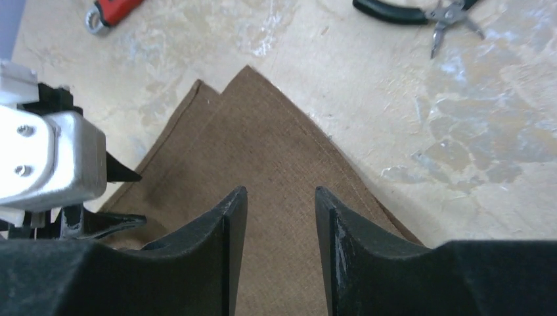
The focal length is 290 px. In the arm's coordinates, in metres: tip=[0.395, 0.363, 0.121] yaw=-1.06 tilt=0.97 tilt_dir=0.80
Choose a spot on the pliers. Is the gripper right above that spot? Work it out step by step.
Pliers: pixel (404, 16)
Going straight down, the gripper lands at: (328, 182)
Error right in the image: about 0.062 m
Error up in the image: about 0.126 m
Image right, in the arm's axes = (cos(yaw), sin(yaw)) = (cos(-1.06), sin(-1.06)) = (0.489, -0.872)
Image up, in the arm's axes = (-sin(yaw), cos(yaw)) = (0.872, 0.489)
Move = error right * image right + error up * image up = 0.062 * (0.489, -0.872) + 0.126 * (0.872, 0.489) = (0.140, 0.008) m
New position = tip + move = (0.395, 0.363) + (0.140, 0.008) = (0.535, 0.371) m
Length of the move = sqrt(0.140^2 + 0.008^2) = 0.140 m
Lined up (within 0.02 m)? 0.140 >= 0.02, so no
